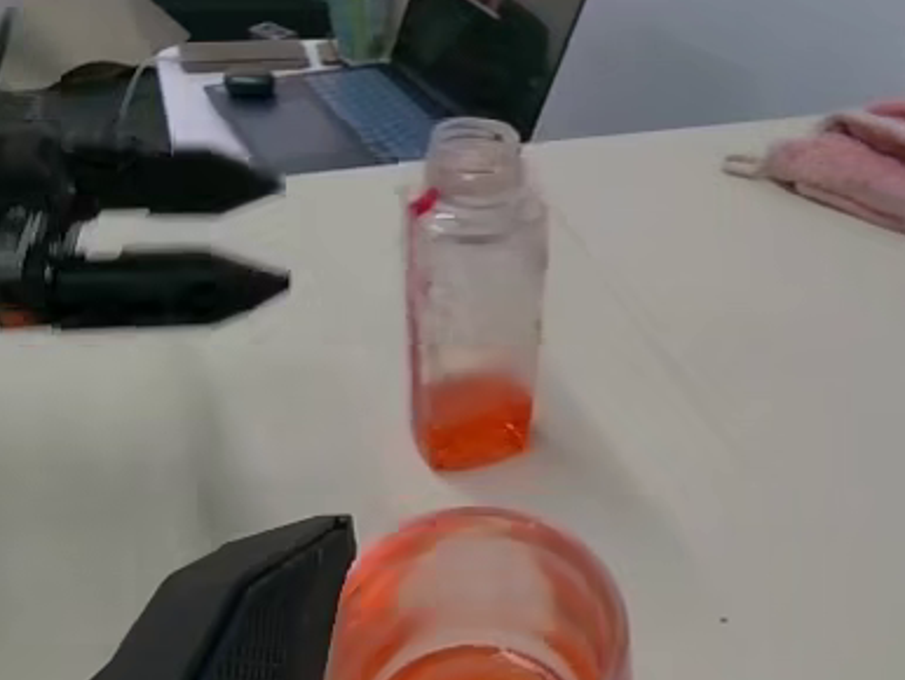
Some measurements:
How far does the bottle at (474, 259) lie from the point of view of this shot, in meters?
0.363 meters

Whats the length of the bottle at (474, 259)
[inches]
6.1 inches

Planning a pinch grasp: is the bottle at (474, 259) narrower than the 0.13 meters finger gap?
yep

